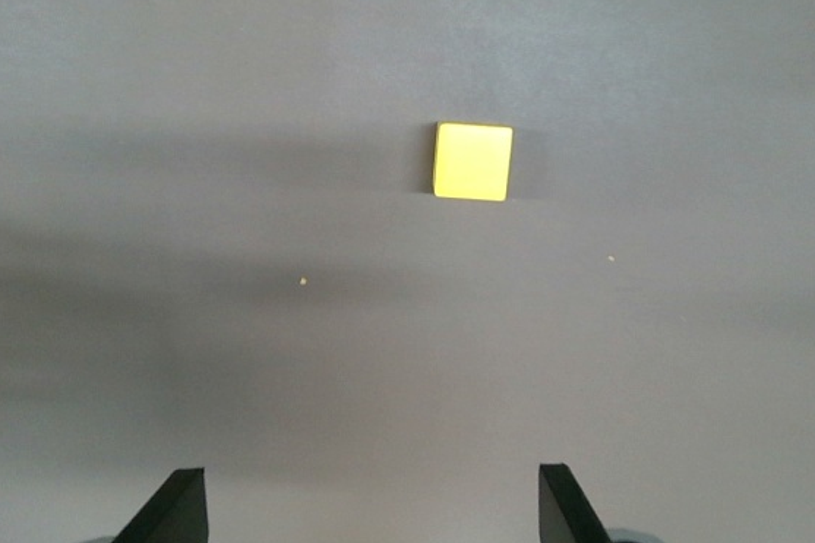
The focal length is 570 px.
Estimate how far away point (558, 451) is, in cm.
48.9
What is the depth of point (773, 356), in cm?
46.1
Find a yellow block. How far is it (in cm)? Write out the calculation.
Pixel: (473, 151)
Edge pixels: (469, 197), (475, 124)
Size in pixels = √((475 − 469)² + (197 − 124)²) = 73 px
Actual size ≈ 4.8 cm
Distance = focal length × actual size ÷ size in pixels = 570 × 4.8 ÷ 73 = 37.5 cm
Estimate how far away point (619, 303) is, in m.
0.450
